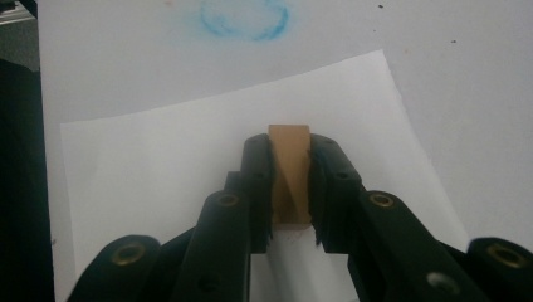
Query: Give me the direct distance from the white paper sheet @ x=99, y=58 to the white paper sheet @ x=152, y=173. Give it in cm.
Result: approximately 6.8 cm
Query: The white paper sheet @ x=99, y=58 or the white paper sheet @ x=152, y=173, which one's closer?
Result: the white paper sheet @ x=152, y=173
